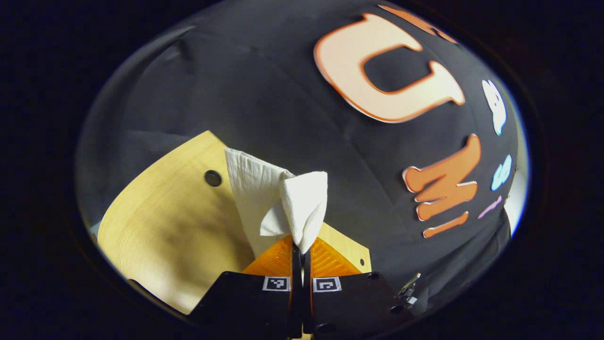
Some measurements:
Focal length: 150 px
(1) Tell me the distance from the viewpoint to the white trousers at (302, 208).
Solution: approximately 11.1 centimeters
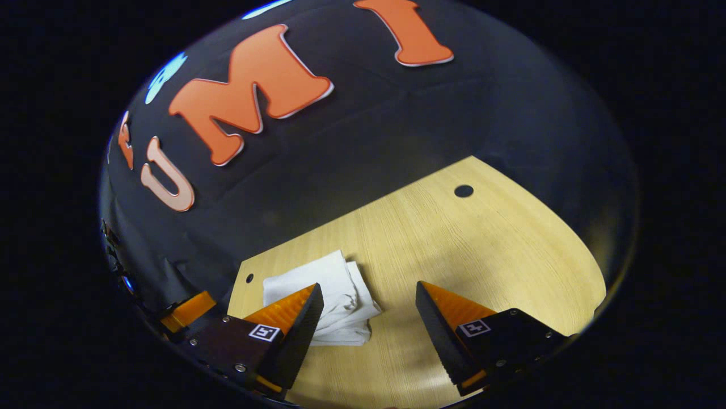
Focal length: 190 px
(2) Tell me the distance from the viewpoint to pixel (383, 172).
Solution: approximately 53.3 centimeters
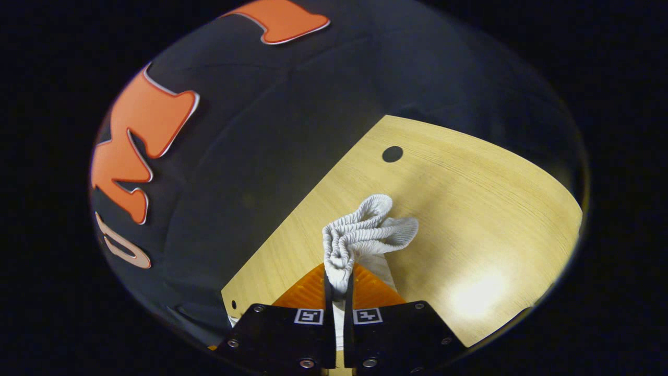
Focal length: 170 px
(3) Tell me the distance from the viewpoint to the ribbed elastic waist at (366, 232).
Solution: approximately 16.6 centimeters
